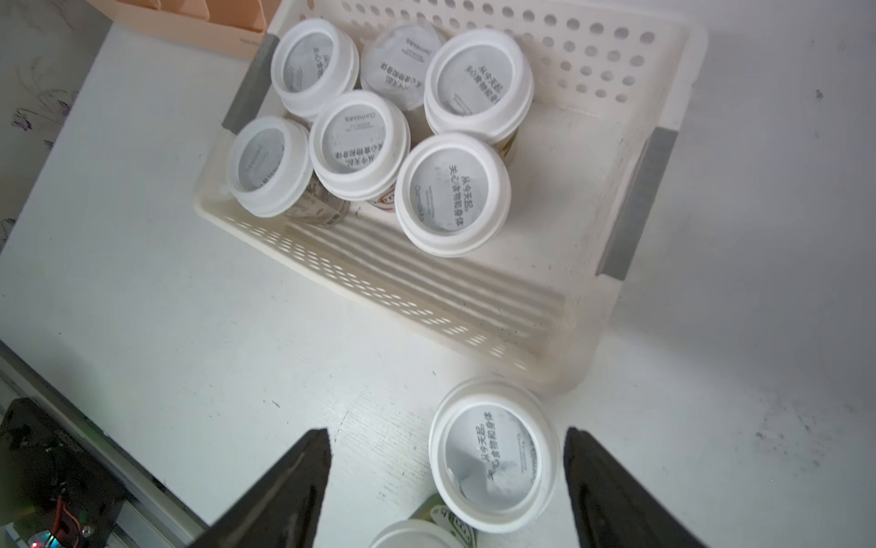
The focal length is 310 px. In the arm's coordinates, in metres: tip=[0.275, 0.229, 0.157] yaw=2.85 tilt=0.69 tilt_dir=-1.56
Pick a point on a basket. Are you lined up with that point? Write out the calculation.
Basket: pixel (518, 303)
Where the gripper would land if it went straight down: (475, 400)
Gap right in the image: about 0.025 m
Gap up in the image: about 0.056 m
Image right, in the arm's axes = (cos(yaw), sin(yaw)) = (cos(2.85), sin(2.85)) = (-0.958, 0.287)
Image up, in the arm's axes = (-sin(yaw), cos(yaw)) = (-0.287, -0.958)
Move = gap right * image right + gap up * image up = 0.025 * (-0.958, 0.287) + 0.056 * (-0.287, -0.958) = (-0.040, -0.046) m
Target = tip + move = (0.275, 0.229) + (-0.040, -0.046) = (0.235, 0.183) m
Distance to move = sqrt((-0.040)^2 + (-0.046)^2) = 0.061 m
Lined up (within 0.02 m)? 0.061 >= 0.02, so no
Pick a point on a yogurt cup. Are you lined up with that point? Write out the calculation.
Yogurt cup: pixel (275, 187)
Where the gripper would land if it went straight down: (475, 400)
Gap right in the image: about -0.138 m
Gap up in the image: about 0.125 m
Image right, in the arm's axes = (cos(yaw), sin(yaw)) = (cos(2.85), sin(2.85)) = (-0.958, 0.287)
Image up, in the arm's axes = (-sin(yaw), cos(yaw)) = (-0.287, -0.958)
Move = gap right * image right + gap up * image up = -0.138 * (-0.958, 0.287) + 0.125 * (-0.287, -0.958) = (0.096, -0.159) m
Target = tip + move = (0.275, 0.229) + (0.096, -0.159) = (0.371, 0.070) m
Distance to move = sqrt(0.096^2 + (-0.159)^2) = 0.186 m
Lined up (within 0.02 m)? 0.186 >= 0.02, so no
